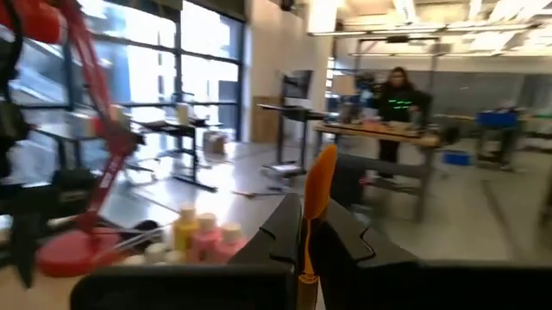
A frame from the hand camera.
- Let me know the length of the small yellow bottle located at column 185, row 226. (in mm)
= 74
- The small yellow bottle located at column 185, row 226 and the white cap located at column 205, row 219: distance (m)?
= 0.049
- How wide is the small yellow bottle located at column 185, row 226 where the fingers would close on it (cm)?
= 3.6
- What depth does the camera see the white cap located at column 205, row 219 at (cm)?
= 42.2
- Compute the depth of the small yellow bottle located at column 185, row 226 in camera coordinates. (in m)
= 0.445
